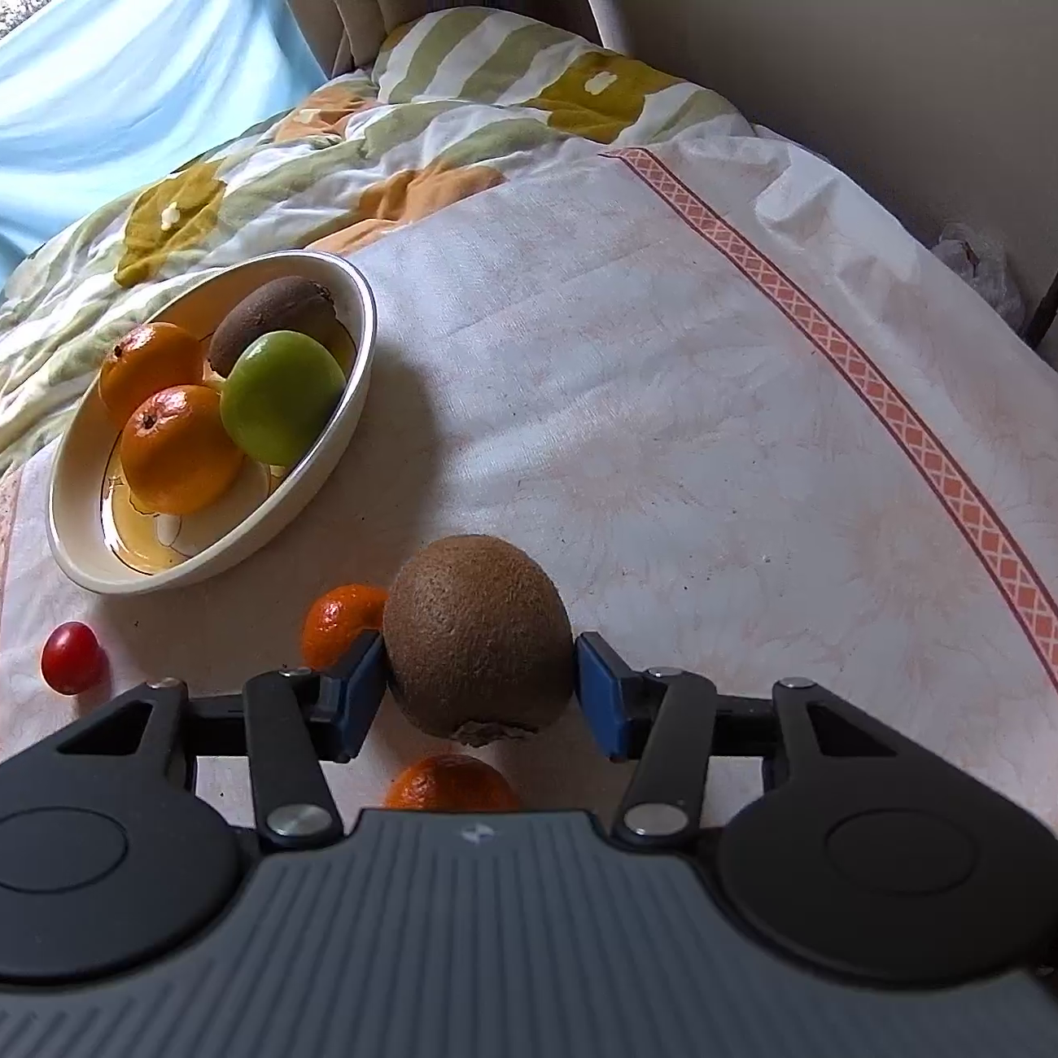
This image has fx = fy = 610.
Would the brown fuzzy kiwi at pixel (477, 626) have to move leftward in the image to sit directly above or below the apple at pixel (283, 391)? yes
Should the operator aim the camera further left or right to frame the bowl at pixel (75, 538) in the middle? left
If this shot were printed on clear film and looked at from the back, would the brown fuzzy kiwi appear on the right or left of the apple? left
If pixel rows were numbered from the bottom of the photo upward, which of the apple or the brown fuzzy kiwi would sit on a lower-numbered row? the brown fuzzy kiwi
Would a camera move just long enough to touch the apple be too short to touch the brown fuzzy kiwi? no
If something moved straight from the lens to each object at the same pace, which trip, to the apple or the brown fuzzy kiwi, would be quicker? the brown fuzzy kiwi
